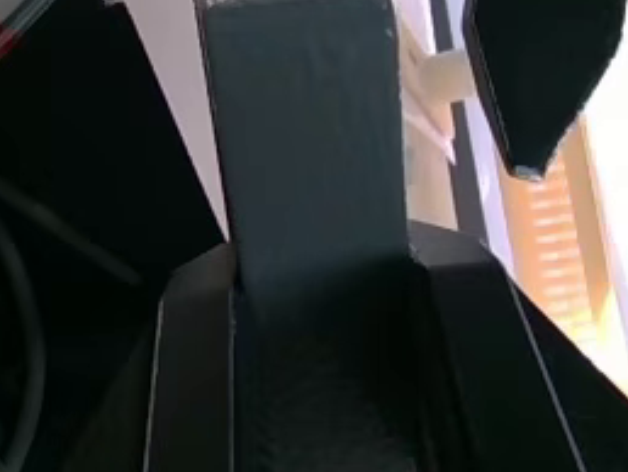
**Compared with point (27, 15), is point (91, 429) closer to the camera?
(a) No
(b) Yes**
(b)

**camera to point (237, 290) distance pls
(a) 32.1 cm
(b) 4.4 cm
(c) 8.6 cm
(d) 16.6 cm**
(c)

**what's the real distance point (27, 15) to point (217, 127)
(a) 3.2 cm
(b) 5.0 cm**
(b)

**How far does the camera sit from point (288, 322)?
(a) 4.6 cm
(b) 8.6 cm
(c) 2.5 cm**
(b)

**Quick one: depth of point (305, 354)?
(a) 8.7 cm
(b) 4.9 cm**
(a)

